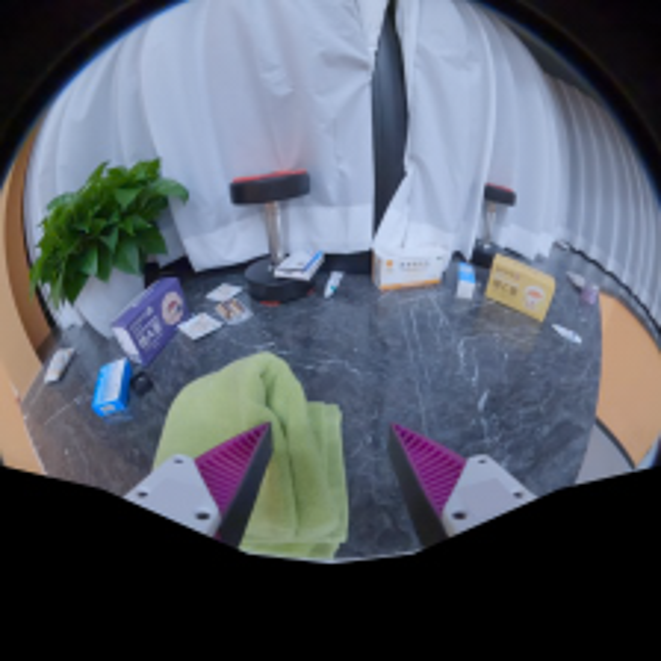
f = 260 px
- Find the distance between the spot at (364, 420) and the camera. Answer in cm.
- 31.0 cm
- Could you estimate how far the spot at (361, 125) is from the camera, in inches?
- 15.6 in
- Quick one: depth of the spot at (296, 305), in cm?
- 52.8 cm
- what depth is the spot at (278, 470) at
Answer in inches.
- 7.5 in
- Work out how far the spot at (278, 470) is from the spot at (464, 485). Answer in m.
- 0.157 m
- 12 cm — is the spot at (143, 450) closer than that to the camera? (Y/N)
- N
